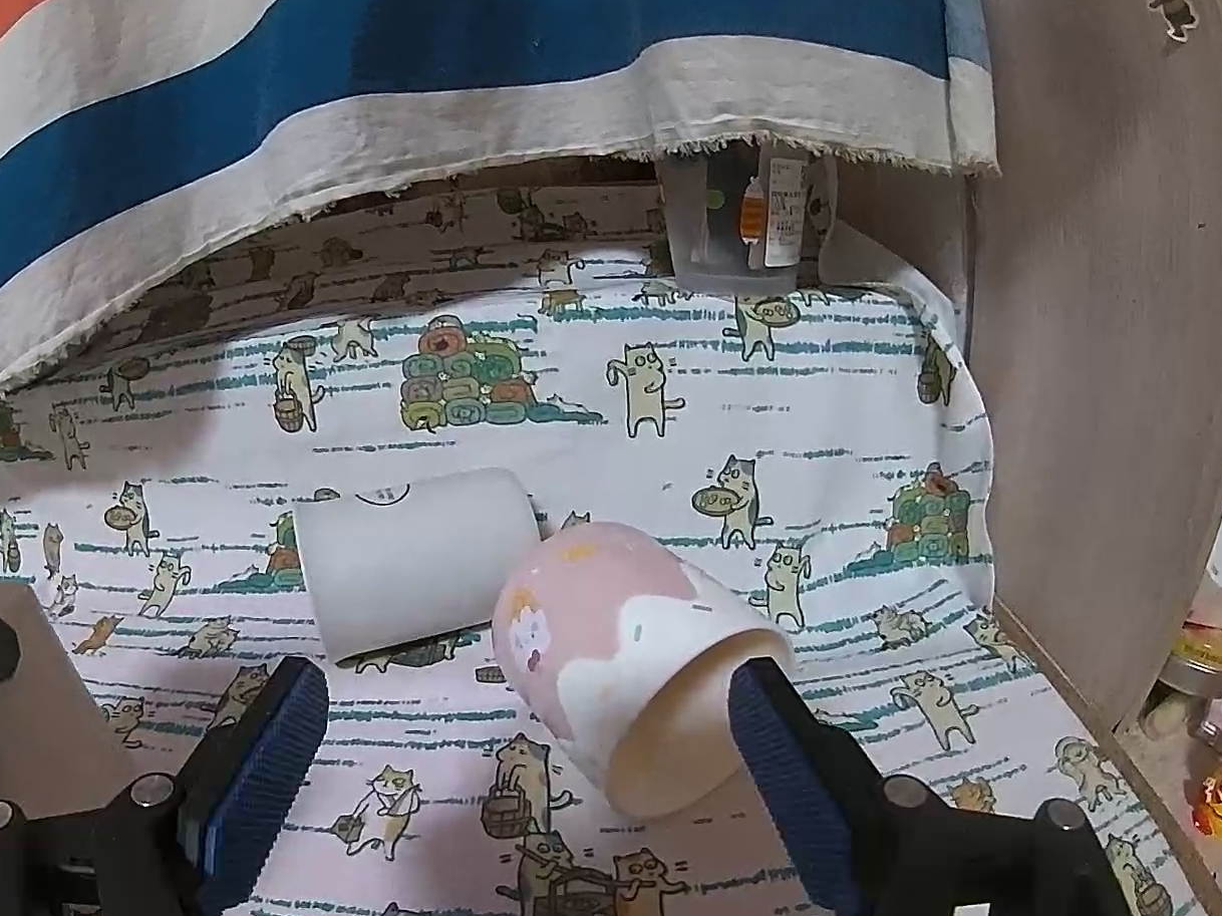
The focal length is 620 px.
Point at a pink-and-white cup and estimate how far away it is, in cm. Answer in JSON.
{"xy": [621, 643], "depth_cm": 18.3}
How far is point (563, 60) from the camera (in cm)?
28.1
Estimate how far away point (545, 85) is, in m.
0.289
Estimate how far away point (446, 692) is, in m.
0.272
